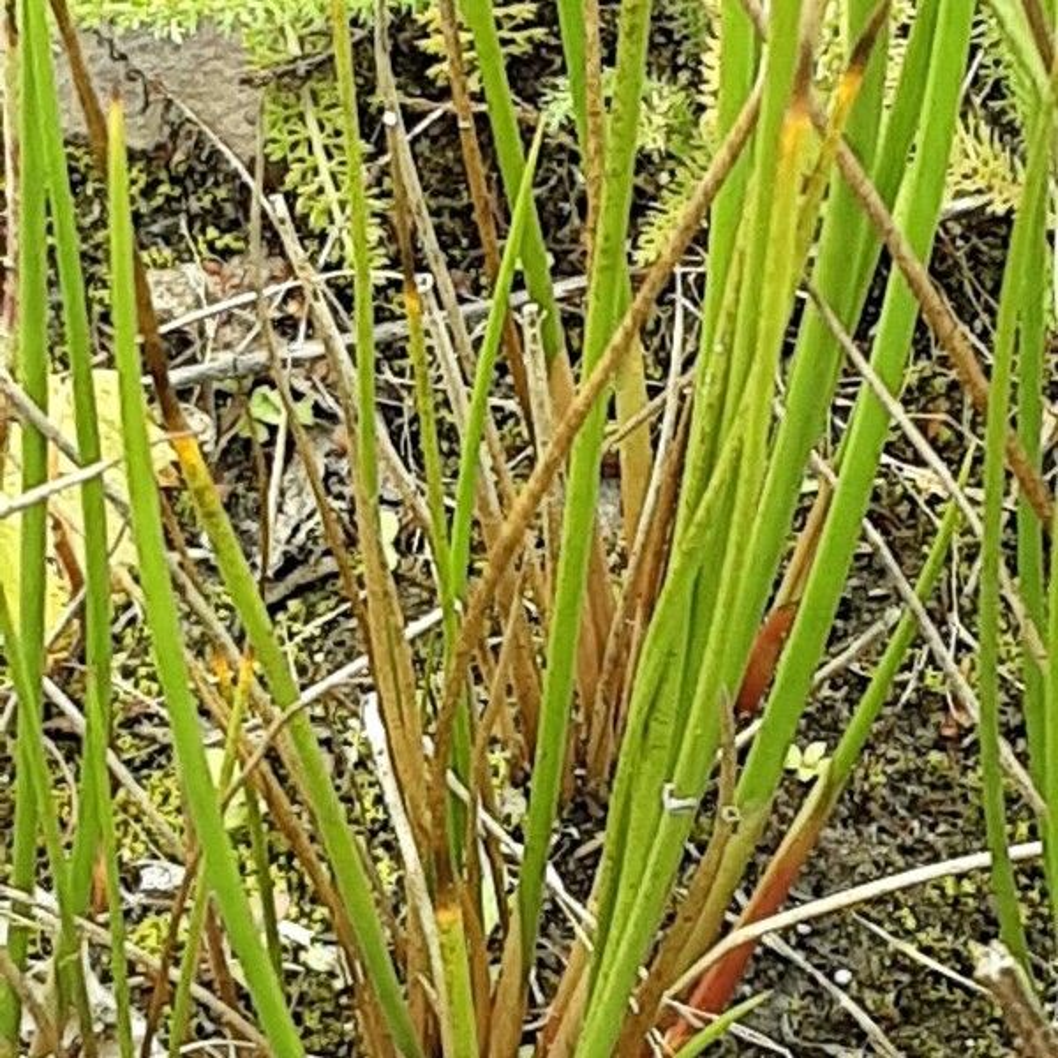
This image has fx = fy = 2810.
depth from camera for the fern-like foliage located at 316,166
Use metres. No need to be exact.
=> about 0.30m
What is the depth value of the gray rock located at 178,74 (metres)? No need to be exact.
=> about 0.31m
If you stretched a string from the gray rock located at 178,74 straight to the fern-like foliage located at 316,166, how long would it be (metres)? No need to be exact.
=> about 0.02m
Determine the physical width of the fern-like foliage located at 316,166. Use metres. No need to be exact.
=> about 0.01m
